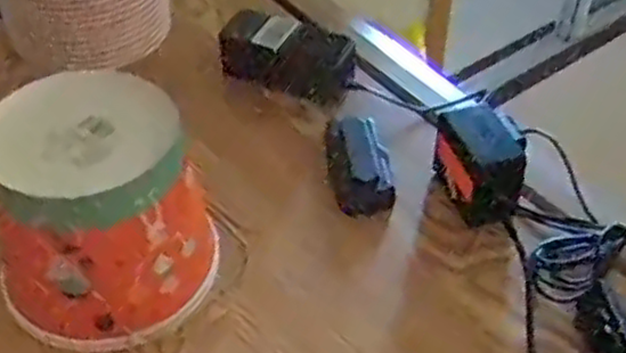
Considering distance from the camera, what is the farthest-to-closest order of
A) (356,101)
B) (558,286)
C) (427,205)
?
(356,101) → (427,205) → (558,286)

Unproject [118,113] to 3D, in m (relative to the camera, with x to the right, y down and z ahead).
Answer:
(-0.137, -0.045, 0.579)

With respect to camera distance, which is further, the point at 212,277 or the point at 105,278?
the point at 212,277

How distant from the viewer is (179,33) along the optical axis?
949 mm

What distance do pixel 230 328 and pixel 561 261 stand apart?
26.6 centimetres

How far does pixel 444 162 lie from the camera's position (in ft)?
2.293

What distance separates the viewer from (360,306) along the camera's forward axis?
25.07 inches

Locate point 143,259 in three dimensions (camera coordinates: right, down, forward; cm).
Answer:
(-11.6, 5.6, 56.1)

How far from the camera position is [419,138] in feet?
2.457

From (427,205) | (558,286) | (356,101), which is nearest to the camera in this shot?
(558,286)

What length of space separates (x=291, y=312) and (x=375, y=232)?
10.5 cm

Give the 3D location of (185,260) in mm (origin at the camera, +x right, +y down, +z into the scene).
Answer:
(-93, 61, 600)

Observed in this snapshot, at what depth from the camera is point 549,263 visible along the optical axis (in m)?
0.642

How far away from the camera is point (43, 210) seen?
0.532m

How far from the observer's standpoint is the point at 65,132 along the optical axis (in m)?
0.565

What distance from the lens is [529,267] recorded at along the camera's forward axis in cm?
64.2

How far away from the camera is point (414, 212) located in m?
0.694

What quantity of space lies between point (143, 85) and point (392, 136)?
0.251m

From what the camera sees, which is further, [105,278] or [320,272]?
[320,272]

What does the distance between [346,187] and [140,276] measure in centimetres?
21.6

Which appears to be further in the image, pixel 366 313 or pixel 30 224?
pixel 366 313

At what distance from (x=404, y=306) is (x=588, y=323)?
139 millimetres

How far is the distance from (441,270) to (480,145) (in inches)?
4.53
